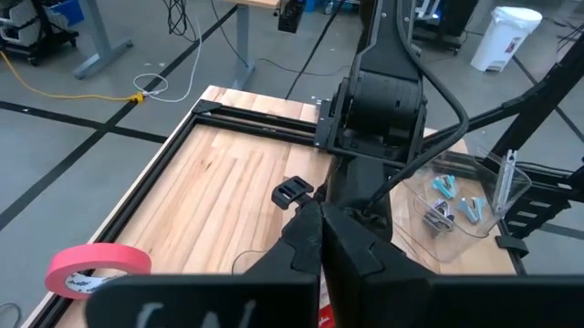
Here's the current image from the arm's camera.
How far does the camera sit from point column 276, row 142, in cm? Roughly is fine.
Approx. 74 cm.
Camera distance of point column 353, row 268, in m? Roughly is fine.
Approx. 0.07 m.
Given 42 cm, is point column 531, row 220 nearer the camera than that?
No.
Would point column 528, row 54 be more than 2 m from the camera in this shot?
Yes.
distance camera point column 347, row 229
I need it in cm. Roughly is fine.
Approx. 8 cm.
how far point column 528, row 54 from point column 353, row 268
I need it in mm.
Approx. 4982 mm.
